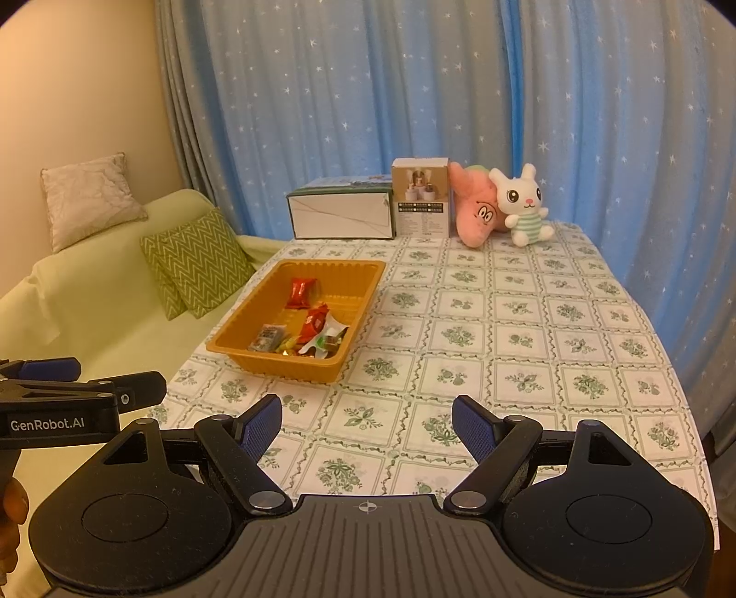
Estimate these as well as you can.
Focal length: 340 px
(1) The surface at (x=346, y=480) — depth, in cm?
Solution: approx. 34.8 centimetres
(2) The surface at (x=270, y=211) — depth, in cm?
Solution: approx. 148.0 centimetres
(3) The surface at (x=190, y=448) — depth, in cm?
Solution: approx. 8.1 centimetres
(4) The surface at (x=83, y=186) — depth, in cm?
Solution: approx. 99.9 centimetres
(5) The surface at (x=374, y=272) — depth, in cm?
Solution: approx. 61.2 centimetres
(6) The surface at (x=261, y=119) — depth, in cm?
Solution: approx. 121.7 centimetres
